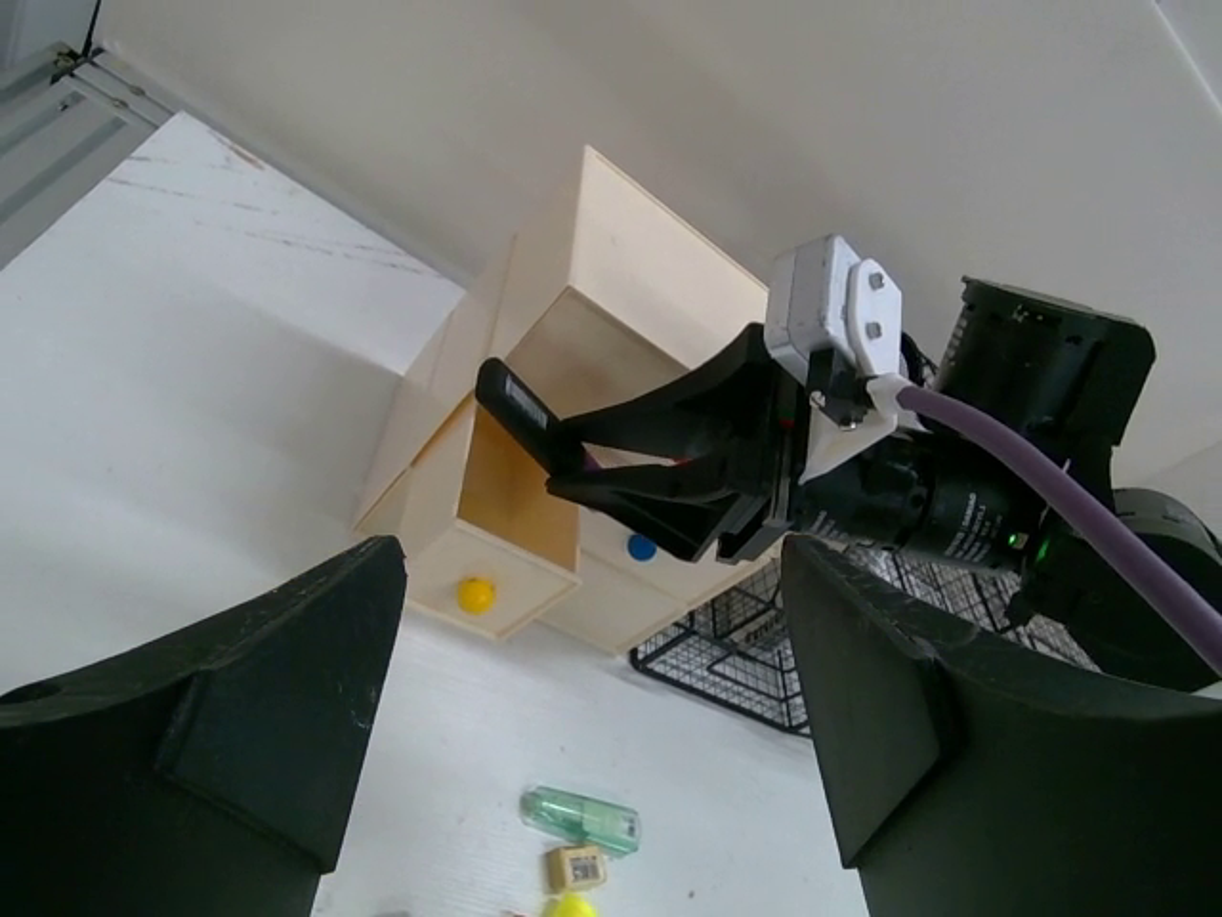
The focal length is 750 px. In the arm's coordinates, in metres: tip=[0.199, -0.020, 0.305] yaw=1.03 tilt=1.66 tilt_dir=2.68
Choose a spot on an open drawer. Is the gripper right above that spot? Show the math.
Open drawer: pixel (501, 507)
Going straight down, the gripper lands at: (155, 908)
Error right in the picture: about 0.089 m
Error up in the picture: about 0.218 m
Picture right, in the arm's axes = (cos(yaw), sin(yaw)) = (cos(1.03), sin(1.03)) = (0.515, 0.857)
Picture up, in the arm's axes = (-sin(yaw), cos(yaw)) = (-0.857, 0.515)
Move = error right * picture right + error up * picture up = 0.089 * (0.515, 0.857) + 0.218 * (-0.857, 0.515) = (-0.141, 0.189) m
Goal = tip + move = (0.199, -0.020) + (-0.141, 0.189) = (0.058, 0.169) m
Distance to move = sqrt((-0.141)^2 + 0.189^2) = 0.236 m
Lined up (within 0.02 m)? 0.236 >= 0.02, so no
